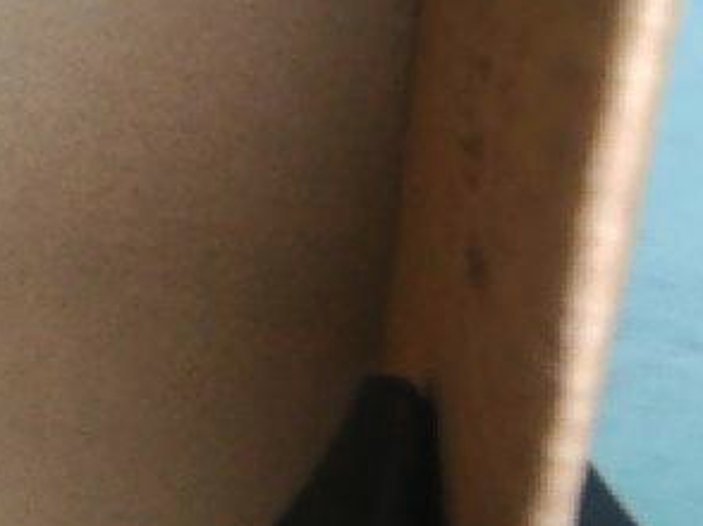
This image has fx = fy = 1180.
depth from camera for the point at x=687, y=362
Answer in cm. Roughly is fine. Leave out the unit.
19

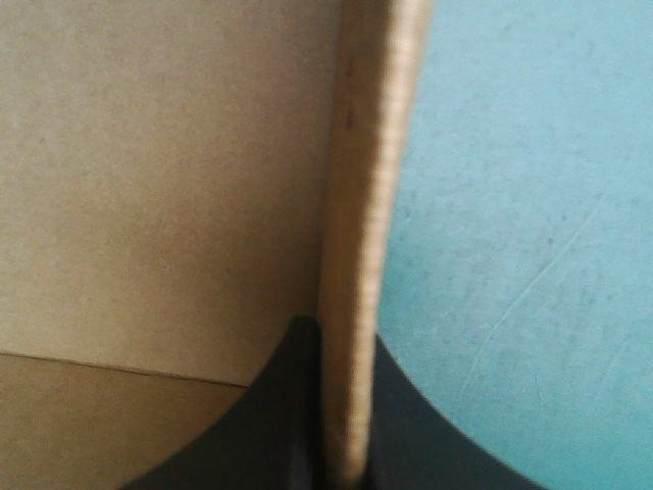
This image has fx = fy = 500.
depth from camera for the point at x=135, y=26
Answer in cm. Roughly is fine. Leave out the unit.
16

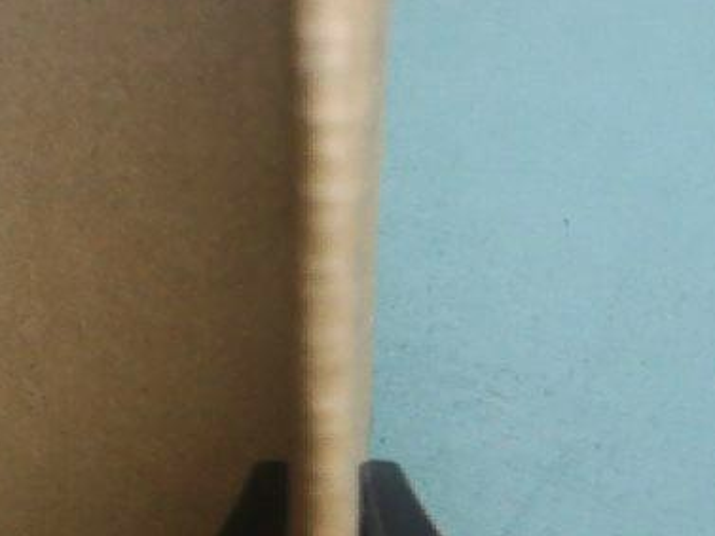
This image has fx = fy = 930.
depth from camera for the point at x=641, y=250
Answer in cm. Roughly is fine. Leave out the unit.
38

